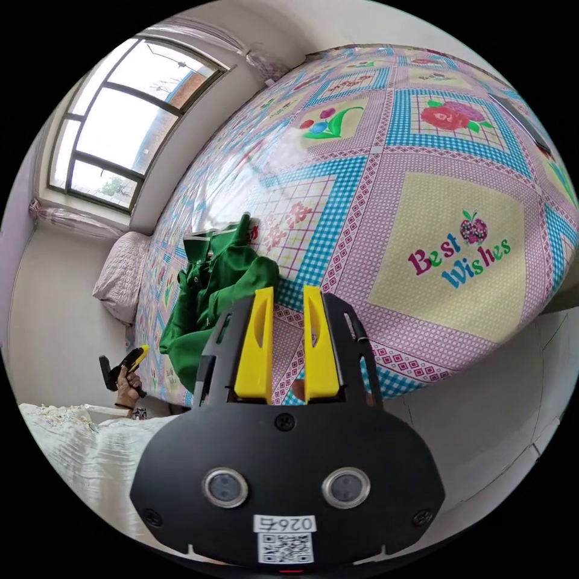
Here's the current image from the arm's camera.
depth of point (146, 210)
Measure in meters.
1.489 meters.
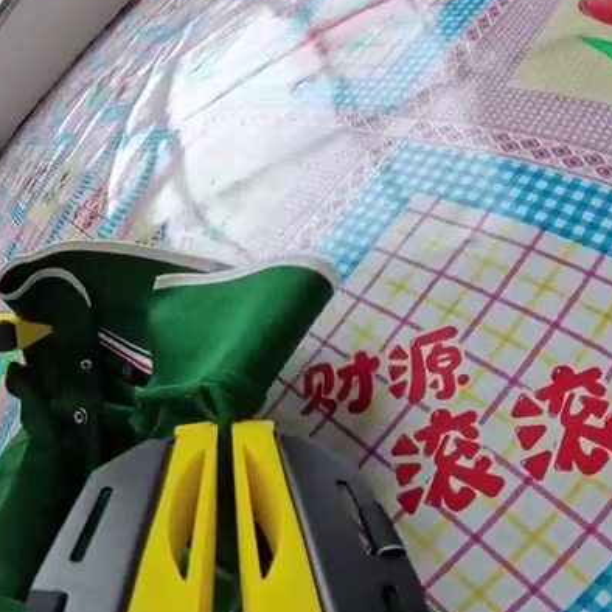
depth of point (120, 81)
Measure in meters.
0.819 meters.
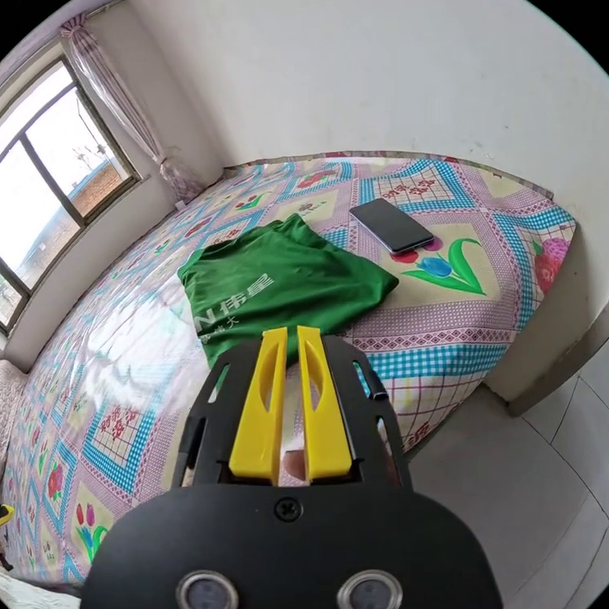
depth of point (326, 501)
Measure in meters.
0.041 meters.
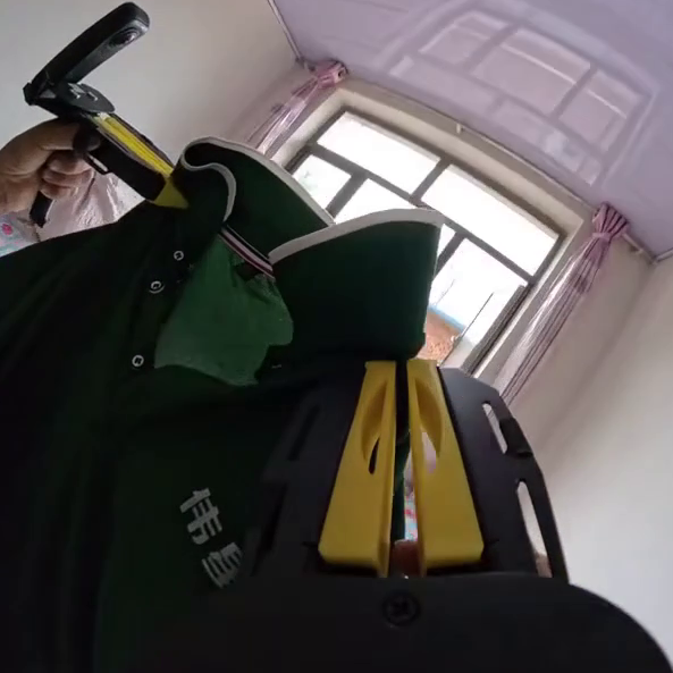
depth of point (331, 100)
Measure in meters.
2.379 meters.
